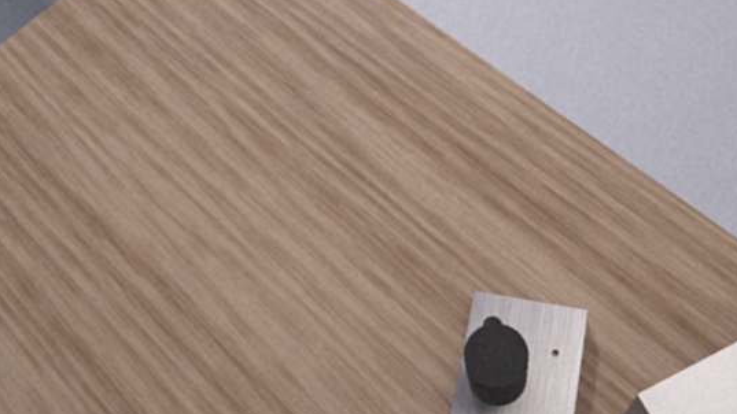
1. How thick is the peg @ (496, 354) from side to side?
About 3.6 centimetres
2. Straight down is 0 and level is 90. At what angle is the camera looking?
About 27 degrees
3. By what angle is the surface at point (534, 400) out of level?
About 0 degrees
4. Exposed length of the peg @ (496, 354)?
About 5.3 centimetres
